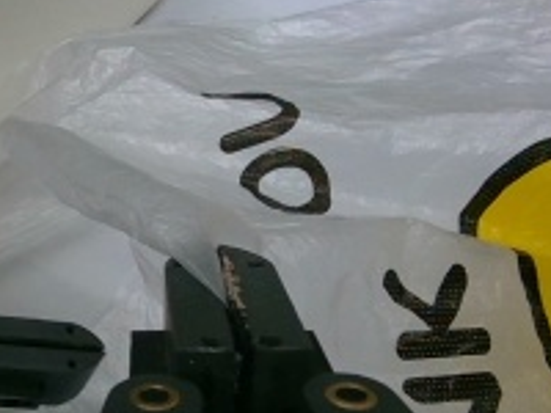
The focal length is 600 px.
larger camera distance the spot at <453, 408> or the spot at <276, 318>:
the spot at <453, 408>
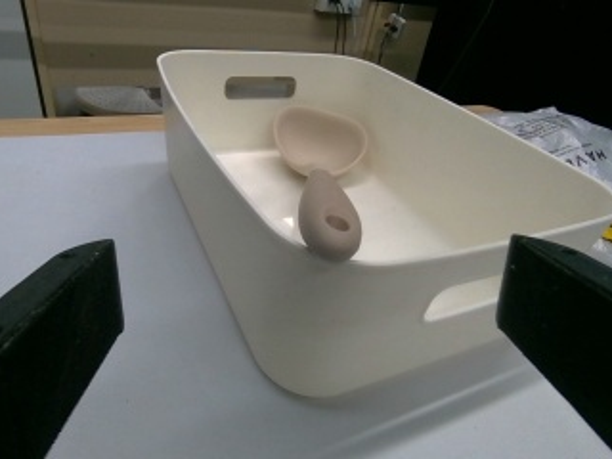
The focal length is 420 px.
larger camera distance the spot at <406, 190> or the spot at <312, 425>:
the spot at <406, 190>
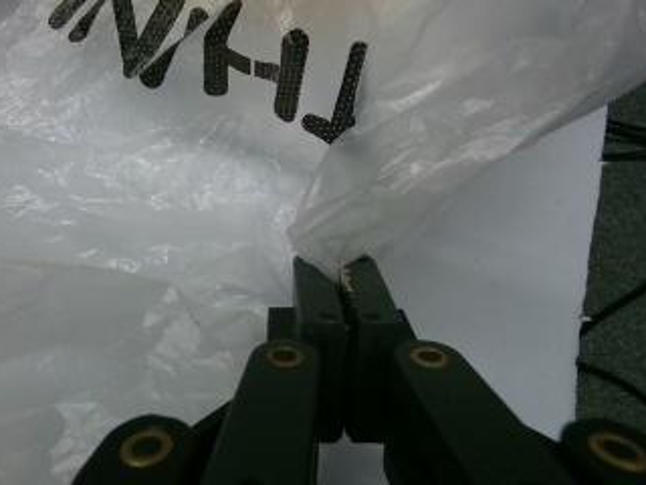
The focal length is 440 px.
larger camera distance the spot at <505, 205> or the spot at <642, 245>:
the spot at <642, 245>
